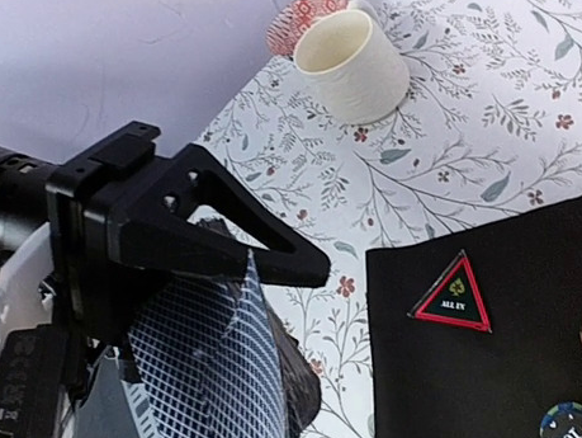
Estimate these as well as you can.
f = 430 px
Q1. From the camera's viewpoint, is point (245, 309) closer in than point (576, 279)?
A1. Yes.

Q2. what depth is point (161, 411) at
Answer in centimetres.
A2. 14.9 cm.

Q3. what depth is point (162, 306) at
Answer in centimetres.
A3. 17.1 cm.

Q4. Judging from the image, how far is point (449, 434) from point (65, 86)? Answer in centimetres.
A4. 62.2 cm.

